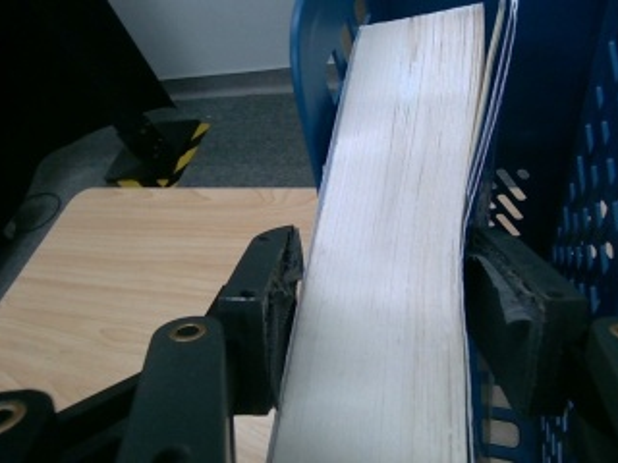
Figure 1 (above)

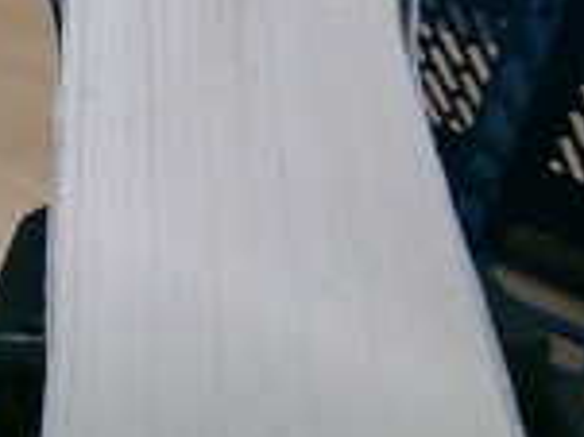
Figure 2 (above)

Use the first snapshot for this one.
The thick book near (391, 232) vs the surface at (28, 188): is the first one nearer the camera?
yes
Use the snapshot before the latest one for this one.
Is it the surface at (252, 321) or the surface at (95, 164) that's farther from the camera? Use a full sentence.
Of the two, the surface at (252, 321) and the surface at (95, 164), the farther is the surface at (95, 164).
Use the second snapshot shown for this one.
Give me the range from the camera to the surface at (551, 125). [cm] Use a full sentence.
The distance from the camera to the surface at (551, 125) is 40 centimetres.
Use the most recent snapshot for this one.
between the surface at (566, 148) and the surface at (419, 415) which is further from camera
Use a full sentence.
Between the surface at (566, 148) and the surface at (419, 415), the more distant from the lens is the surface at (566, 148).
